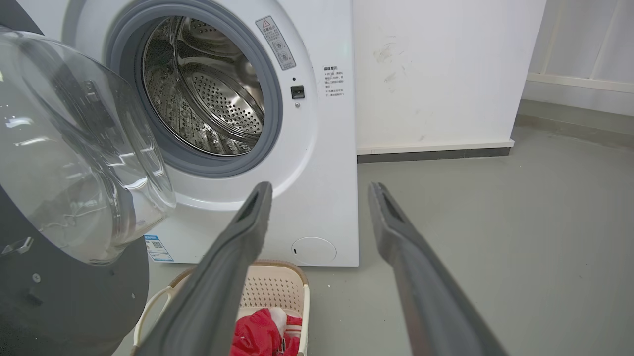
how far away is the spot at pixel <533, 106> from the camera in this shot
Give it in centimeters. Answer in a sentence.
The spot at pixel <533, 106> lies at roughly 126.4 cm from the camera.

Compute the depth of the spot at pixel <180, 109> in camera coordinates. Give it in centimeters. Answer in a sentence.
The spot at pixel <180, 109> has a depth from the camera of 76.3 cm.

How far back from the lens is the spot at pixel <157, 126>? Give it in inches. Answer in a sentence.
The z-distance from the camera to the spot at pixel <157, 126> is 21.4 in.

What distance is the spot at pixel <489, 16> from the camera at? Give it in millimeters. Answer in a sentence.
The spot at pixel <489, 16> appears at a camera distance of 790 mm.

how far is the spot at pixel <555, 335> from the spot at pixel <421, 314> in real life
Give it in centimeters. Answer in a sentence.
The 3D distance between the spot at pixel <421, 314> and the spot at pixel <555, 335> comes to 68.2 cm.

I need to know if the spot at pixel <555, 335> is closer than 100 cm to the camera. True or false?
True.

